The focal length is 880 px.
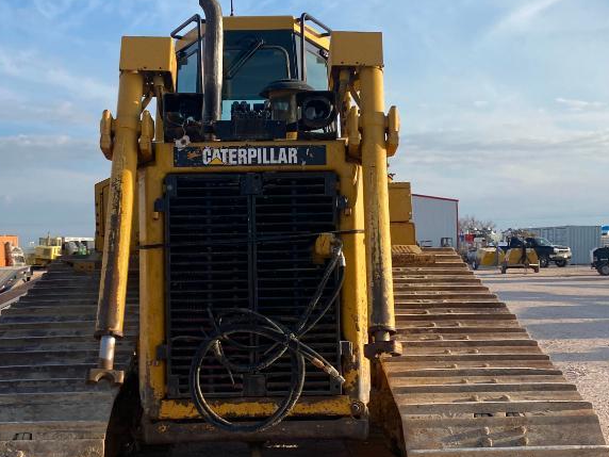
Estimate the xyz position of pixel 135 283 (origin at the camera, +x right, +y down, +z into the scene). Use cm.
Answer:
(-118, 39, 613)

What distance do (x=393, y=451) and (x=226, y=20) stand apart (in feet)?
11.8

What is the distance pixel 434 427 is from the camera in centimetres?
486

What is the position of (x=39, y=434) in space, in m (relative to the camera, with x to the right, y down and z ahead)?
(-1.46, 1.13, 4.82)

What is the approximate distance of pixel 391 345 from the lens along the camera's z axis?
486cm

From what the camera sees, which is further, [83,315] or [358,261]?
[83,315]

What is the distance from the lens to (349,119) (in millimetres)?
5757

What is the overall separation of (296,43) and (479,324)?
266cm

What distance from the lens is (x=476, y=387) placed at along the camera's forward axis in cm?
526

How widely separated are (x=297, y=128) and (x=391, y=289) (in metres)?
1.29

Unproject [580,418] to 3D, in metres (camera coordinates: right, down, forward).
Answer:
(1.53, 1.05, 4.96)

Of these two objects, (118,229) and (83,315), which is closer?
(118,229)

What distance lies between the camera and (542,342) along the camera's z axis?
16746 millimetres

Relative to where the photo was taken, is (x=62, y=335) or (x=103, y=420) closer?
(x=103, y=420)

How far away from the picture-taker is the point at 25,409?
501 centimetres

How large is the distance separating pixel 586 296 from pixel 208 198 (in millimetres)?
25736

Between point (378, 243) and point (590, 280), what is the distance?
37.9 m

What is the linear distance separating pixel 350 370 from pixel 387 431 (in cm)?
105

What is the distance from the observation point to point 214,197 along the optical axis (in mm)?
5168

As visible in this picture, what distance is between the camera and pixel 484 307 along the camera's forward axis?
20.8 ft

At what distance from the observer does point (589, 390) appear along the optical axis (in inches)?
445
